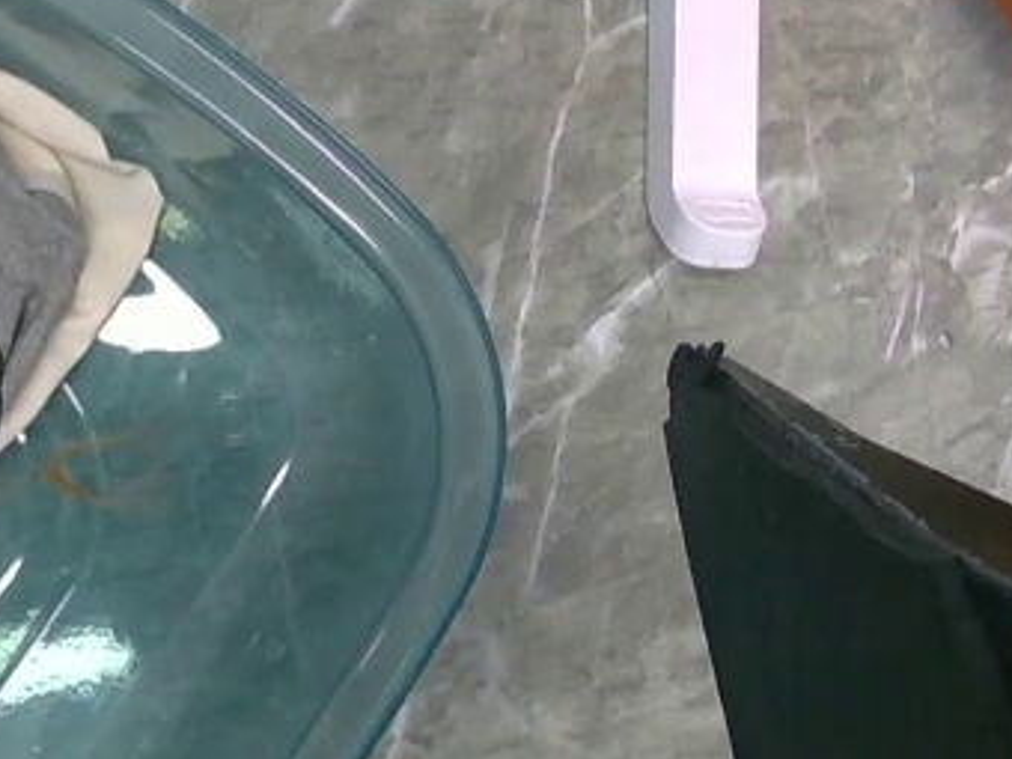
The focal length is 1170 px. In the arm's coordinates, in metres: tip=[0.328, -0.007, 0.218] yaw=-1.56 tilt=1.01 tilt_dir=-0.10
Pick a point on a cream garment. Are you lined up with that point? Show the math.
Cream garment: pixel (55, 147)
Going straight down, the gripper lands at: (242, 364)
Error right in the image ≈ -0.055 m
Error up in the image ≈ 0.061 m
Image right, in the arm's axes = (cos(yaw), sin(yaw)) = (cos(-1.56), sin(-1.56)) = (0.011, -1.000)
Image up, in the arm's axes = (-sin(yaw), cos(yaw)) = (1.000, 0.011)
Move = error right × image right + error up × image up = -0.055 × (0.011, -1.000) + 0.061 × (1.000, 0.011) = (0.060, 0.056) m
Goal = tip + move = (0.328, -0.007) + (0.060, 0.056) = (0.388, 0.049) m
Length of the move = √(0.060² + 0.056²) = 0.082 m
Lined up (within 0.02 m)? 0.082 ≥ 0.02, so no
